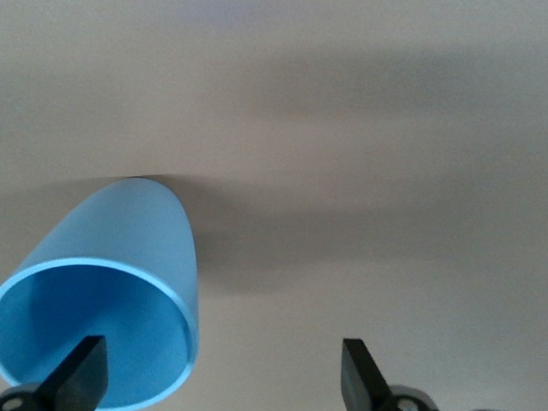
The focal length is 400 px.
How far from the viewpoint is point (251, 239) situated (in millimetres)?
253

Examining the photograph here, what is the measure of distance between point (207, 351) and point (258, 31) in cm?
21.9

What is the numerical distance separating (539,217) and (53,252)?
0.282 m

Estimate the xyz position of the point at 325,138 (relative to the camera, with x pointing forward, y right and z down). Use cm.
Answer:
(22.9, 2.9, -3.8)

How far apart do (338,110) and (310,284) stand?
0.386ft

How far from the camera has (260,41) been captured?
203 millimetres

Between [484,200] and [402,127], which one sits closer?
[402,127]

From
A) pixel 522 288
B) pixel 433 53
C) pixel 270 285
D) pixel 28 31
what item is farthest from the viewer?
pixel 522 288

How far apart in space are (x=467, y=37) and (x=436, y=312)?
18.5cm

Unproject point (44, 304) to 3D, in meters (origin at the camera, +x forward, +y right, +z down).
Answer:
(0.180, -0.107, 0.046)

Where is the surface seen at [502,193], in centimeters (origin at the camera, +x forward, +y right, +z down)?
(25.7, 14.3, -0.8)

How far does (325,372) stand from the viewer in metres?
0.312

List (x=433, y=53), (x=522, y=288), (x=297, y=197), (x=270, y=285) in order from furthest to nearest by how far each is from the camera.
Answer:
(x=522, y=288) → (x=270, y=285) → (x=297, y=197) → (x=433, y=53)

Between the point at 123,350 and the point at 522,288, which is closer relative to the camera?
the point at 123,350

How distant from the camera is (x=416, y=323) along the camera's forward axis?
298 mm

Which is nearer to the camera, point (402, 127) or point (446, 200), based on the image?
point (402, 127)

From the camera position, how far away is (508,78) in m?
0.224

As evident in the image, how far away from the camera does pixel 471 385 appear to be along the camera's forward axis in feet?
1.097

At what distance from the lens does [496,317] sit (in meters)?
0.303

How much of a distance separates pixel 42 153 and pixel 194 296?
0.131 metres

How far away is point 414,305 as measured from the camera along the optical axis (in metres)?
0.291

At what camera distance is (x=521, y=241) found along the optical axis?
10.81 inches

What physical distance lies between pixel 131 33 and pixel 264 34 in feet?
0.219
